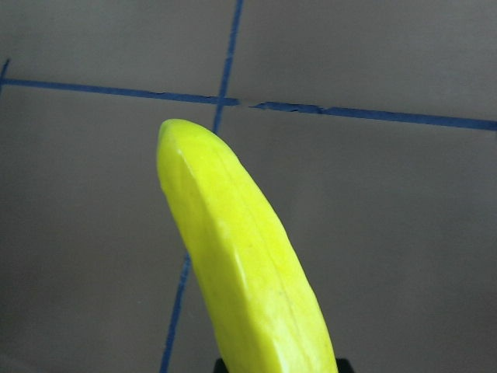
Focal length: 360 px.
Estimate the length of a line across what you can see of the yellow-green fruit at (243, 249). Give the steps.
Physical span ≈ 3.8 cm
Edges: (193, 267), (286, 234)
Apparent span = sqrt((286 - 193)^2 + (267 - 234)^2) = 99 px
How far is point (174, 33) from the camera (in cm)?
49.5
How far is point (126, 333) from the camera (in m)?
0.45
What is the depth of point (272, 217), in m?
0.14
